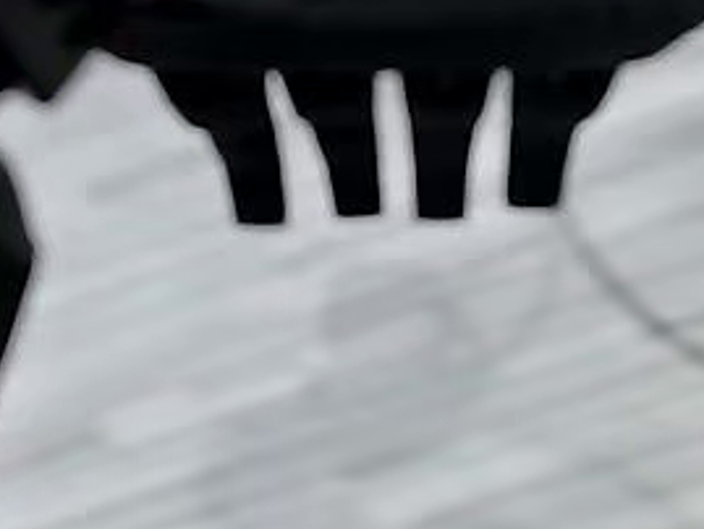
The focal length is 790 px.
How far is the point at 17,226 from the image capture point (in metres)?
0.079

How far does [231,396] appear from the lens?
0.626 meters

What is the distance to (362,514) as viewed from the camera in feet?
1.908

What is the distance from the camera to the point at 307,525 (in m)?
0.592

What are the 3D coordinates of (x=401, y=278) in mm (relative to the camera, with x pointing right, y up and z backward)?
(39, -11, -606)

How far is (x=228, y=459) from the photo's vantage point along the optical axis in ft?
2.028

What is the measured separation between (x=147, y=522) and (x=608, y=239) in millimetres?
412

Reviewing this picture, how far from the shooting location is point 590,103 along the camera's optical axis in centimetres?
10.7

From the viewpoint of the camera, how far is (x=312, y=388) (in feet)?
1.999

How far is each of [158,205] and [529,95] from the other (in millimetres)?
601

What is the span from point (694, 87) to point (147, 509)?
0.529 metres

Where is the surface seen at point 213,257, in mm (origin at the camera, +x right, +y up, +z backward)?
(-112, 5, -652)

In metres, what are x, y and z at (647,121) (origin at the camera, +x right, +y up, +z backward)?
(0.225, 0.108, -0.580)

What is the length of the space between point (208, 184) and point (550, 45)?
608 mm

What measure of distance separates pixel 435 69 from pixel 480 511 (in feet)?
1.712

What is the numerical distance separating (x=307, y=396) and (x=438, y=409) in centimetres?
10.2

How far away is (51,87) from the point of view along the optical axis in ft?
0.267

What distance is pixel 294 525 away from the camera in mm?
594
